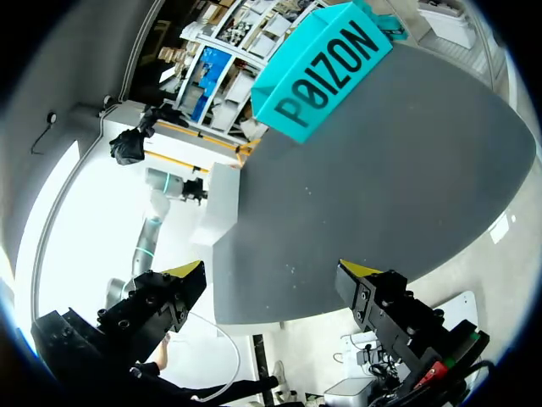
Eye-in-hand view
### How far is the point at (142, 163) to the point at (318, 287)? (Unit: metres) Tell me briefly.
Best guess: 2.315 m.

### Estimate the distance between the camera and the point at (122, 228). (Unit: metres) Tell me briefly.
It's about 1.321 m away.

### Out of the point at (419, 203) and the point at (318, 287), which one is the farther away? Tell me briefly.
The farther one is the point at (318, 287).

